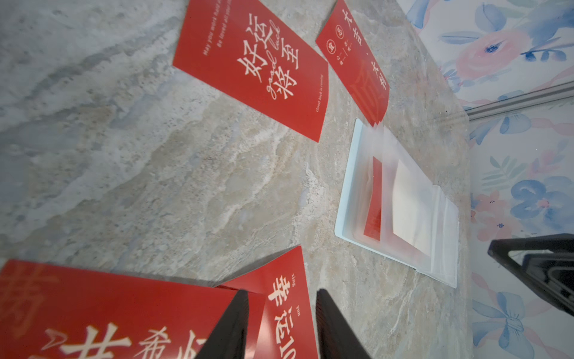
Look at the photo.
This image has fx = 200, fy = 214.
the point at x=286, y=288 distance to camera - 0.177 metres
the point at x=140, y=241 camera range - 0.119 metres
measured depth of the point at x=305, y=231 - 0.197 metres
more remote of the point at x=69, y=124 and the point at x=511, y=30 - The point at x=511, y=30
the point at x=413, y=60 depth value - 0.384 metres
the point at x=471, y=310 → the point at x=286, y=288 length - 0.695 metres
